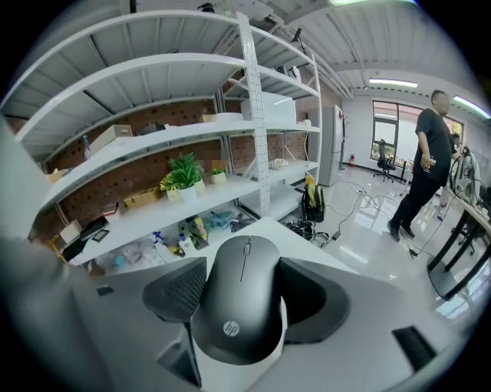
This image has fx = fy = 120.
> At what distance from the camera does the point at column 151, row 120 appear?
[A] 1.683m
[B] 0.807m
[B] 0.807m
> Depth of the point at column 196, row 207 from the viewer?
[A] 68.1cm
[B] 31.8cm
[A] 68.1cm
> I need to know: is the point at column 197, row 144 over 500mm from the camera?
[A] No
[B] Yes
[B] Yes
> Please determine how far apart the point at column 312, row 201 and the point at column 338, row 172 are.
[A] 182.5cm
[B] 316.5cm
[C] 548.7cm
[A] 182.5cm
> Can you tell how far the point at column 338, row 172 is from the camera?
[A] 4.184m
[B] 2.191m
[B] 2.191m
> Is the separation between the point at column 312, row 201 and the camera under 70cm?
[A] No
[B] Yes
[A] No
